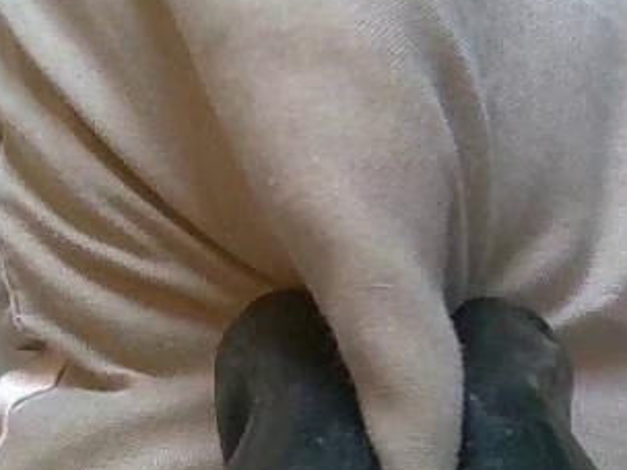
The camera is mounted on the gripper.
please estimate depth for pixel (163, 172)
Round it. 0.10 metres
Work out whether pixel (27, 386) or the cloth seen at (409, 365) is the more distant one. pixel (27, 386)
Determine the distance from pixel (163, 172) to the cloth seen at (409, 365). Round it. 0.05 metres
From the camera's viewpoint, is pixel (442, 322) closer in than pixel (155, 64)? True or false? true
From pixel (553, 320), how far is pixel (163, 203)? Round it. 0.05 metres
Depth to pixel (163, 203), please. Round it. 0.11 metres
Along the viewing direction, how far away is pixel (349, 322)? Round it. 0.07 metres
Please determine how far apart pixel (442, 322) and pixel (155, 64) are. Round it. 0.05 metres
